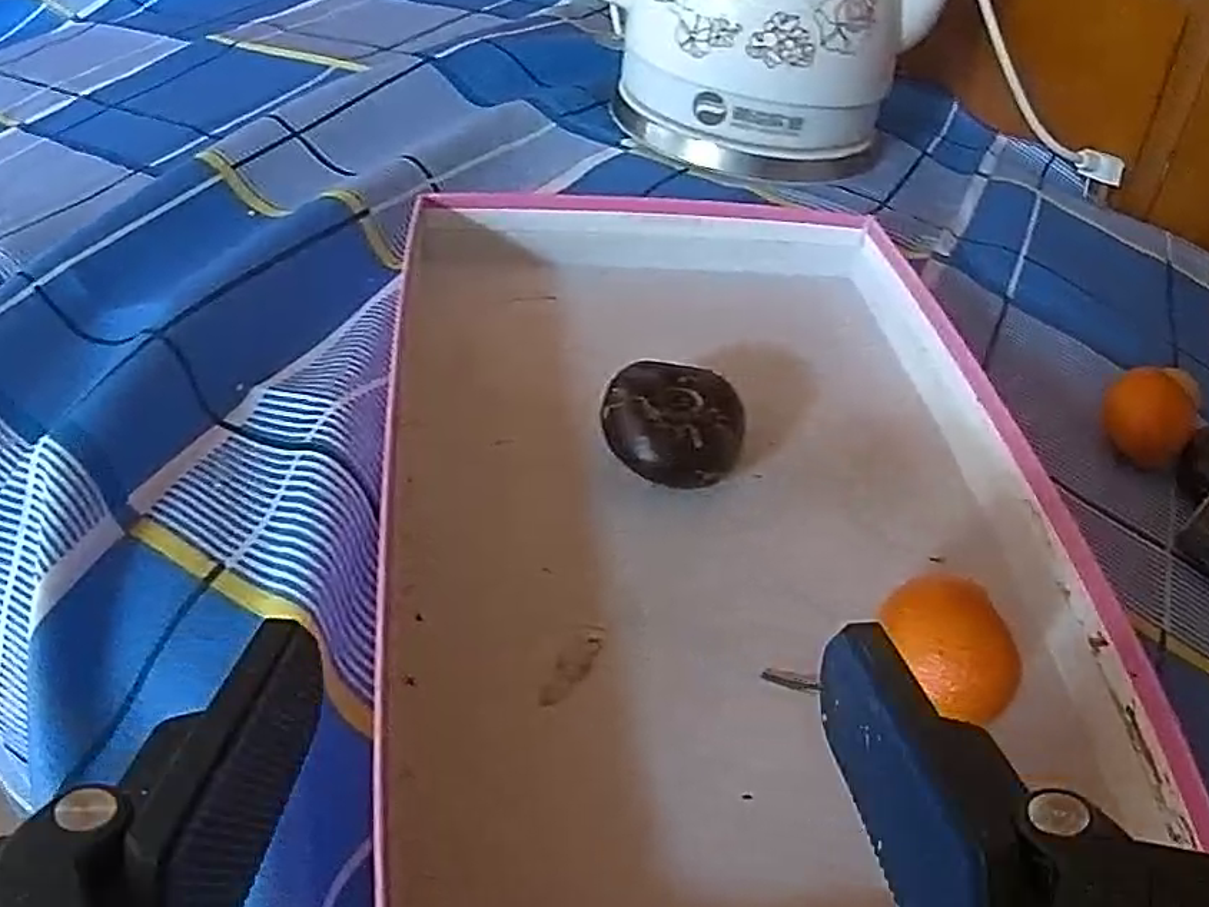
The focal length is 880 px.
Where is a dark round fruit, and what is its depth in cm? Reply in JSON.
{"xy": [673, 422], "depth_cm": 24.4}
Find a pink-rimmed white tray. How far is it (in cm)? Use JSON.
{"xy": [419, 489], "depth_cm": 24.7}
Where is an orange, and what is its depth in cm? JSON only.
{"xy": [959, 647], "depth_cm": 17.9}
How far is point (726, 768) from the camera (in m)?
0.19
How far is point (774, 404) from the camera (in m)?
0.29
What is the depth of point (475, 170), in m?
0.40
